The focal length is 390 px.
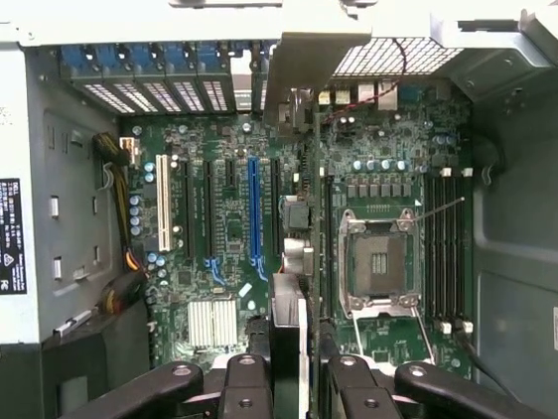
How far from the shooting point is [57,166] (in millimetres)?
242

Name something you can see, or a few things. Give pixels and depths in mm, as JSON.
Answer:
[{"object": "gpu", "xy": [288, 323], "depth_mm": 120}, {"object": "motherboard", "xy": [217, 222], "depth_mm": 360}]

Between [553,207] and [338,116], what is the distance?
0.182 m

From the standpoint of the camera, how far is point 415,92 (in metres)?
0.362

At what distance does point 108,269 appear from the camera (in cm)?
31.8

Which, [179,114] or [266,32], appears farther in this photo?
[179,114]

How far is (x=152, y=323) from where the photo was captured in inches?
13.98

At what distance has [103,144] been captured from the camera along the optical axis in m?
0.285

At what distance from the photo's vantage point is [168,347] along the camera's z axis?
0.357 metres

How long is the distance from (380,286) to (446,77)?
0.191 meters

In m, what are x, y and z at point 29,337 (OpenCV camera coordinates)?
(-0.140, 0.072, 0.211)

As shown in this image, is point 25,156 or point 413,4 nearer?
point 25,156

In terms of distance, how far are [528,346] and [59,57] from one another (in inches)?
15.45

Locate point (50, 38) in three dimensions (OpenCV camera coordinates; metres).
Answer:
(-0.124, -0.092, 0.207)

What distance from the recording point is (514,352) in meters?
0.321

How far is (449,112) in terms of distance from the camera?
37.3 centimetres

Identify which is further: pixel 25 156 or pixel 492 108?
pixel 492 108

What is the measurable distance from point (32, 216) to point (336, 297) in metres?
0.258
